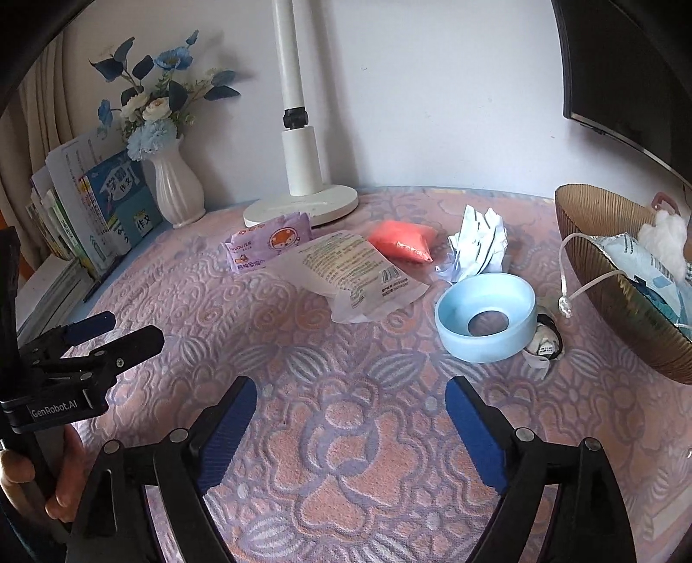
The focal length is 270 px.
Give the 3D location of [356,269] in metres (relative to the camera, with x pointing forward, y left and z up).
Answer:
(0.176, -0.005, 0.025)

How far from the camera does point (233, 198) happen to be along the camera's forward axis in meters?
0.454

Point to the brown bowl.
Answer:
(618, 312)

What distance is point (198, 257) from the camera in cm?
29.3

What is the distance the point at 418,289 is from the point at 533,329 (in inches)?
3.77

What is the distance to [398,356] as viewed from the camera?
0.166m

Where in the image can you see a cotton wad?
[666,236]

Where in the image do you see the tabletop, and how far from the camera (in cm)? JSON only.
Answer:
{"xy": [346, 433], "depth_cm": 13.4}

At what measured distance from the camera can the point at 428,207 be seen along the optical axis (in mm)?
302

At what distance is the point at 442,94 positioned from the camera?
0.279 meters

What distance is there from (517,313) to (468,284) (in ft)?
0.141

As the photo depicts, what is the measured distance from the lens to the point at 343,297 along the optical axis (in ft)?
0.549

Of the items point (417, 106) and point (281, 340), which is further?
point (417, 106)

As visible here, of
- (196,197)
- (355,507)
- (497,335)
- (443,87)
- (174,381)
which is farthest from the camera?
(196,197)

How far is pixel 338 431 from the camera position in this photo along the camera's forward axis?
5.29 inches

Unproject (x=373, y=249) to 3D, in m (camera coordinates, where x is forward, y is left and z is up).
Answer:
(0.190, -0.018, 0.042)

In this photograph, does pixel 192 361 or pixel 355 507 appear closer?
pixel 355 507

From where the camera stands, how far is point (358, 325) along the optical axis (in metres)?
0.187

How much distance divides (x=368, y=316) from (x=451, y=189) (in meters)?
0.298

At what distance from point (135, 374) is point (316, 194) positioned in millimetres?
315
